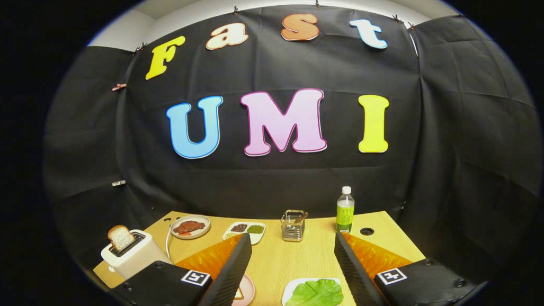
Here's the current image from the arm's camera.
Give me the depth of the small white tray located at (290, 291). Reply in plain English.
Somewhere near 298 mm.
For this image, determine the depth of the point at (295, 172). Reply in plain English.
About 774 mm from the camera.
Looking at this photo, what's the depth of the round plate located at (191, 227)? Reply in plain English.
Somewhere near 662 mm.
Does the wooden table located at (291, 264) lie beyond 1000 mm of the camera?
no
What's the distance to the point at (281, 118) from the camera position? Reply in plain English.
Estimated at 750 mm.
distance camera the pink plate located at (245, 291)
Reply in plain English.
It's 300 mm away.
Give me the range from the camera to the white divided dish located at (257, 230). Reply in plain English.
It's roughly 636 mm from the lens.
